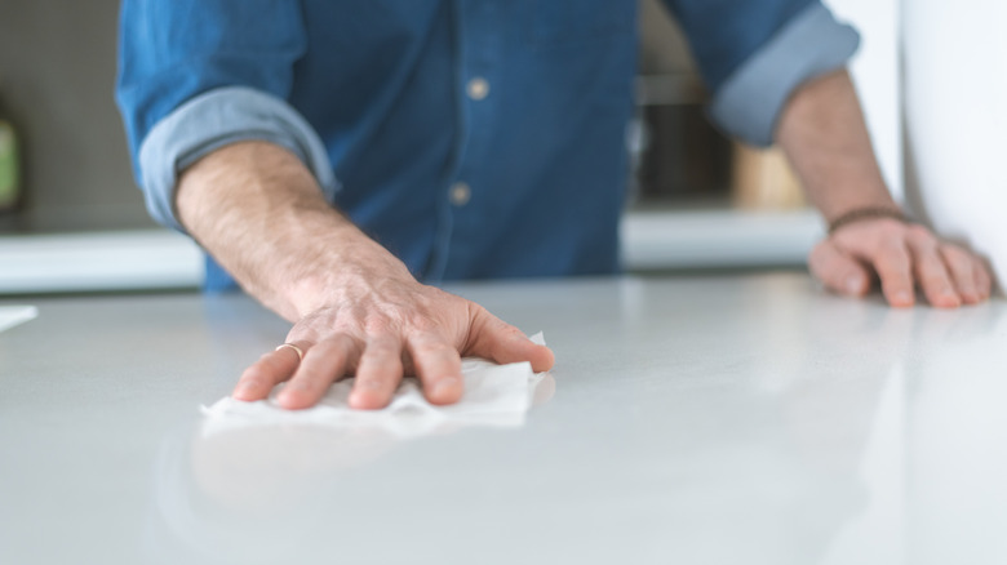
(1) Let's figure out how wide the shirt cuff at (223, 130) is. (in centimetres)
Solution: around 12.2 centimetres
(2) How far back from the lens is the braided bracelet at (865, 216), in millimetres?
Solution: around 1099 millimetres
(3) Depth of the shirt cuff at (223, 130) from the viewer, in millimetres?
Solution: around 973 millimetres
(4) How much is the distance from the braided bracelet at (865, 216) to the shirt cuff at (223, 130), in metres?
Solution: around 0.497 metres
